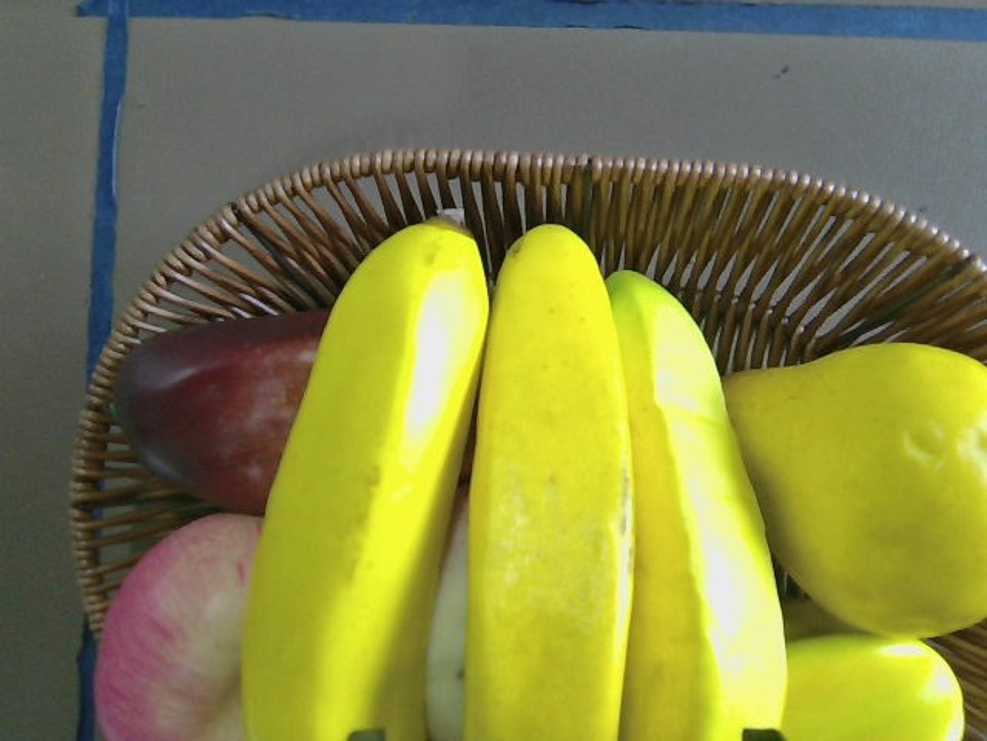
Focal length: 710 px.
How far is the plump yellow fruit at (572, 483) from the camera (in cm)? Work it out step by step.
Actual size ≈ 3.6 cm
Edges: (473, 482), (632, 485)
Size in pixels = √((632 − 473)² + (485 − 482)²) = 159 px
Distance = focal length × actual size ÷ size in pixels = 710 × 3.6 ÷ 159 = 16.1 cm
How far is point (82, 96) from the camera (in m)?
0.272
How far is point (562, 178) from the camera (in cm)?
20.7
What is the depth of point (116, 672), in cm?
18.6
